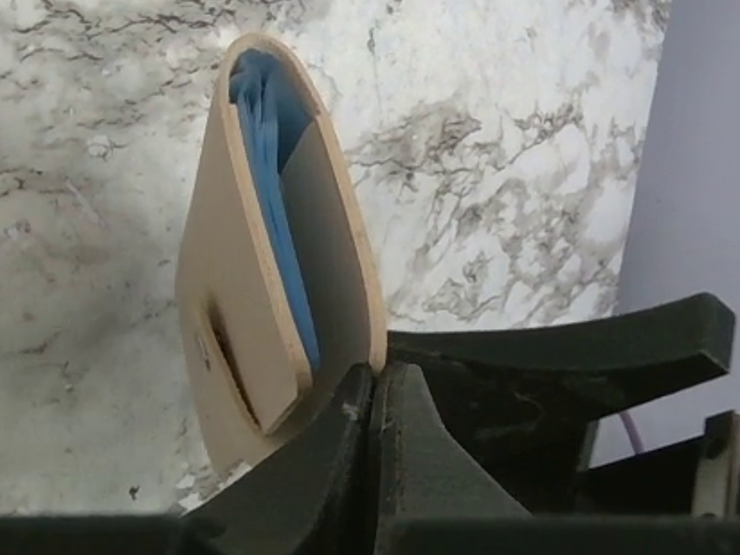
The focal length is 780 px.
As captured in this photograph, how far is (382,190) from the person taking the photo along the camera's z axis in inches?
14.01

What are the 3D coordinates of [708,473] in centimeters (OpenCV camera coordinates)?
(8.3, 4.8, 18.5)

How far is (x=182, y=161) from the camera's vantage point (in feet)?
0.850

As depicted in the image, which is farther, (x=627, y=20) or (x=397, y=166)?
(x=627, y=20)

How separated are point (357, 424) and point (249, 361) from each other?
2.71 inches

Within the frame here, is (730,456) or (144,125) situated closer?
(730,456)

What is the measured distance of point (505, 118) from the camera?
1.425 feet

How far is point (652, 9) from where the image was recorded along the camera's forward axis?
0.583 metres

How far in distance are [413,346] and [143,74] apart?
0.378 feet

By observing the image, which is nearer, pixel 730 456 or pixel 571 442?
pixel 730 456

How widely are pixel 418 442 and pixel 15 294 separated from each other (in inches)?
6.44

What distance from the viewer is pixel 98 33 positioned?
22.2 centimetres

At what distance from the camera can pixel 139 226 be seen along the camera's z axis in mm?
251

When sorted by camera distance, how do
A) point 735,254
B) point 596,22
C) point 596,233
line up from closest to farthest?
point 596,22, point 596,233, point 735,254

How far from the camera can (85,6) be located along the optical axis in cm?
21.7

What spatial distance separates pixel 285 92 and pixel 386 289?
22.5 cm

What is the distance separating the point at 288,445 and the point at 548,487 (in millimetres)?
136

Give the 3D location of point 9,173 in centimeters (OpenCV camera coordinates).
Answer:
(-9.6, -2.8, 21.3)

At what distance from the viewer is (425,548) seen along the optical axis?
0.033 metres

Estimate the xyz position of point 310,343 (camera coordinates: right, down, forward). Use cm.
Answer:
(-1.2, 1.3, 15.8)

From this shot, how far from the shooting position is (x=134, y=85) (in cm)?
23.6

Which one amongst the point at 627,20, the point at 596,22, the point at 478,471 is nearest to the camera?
the point at 478,471

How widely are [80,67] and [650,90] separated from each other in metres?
0.520
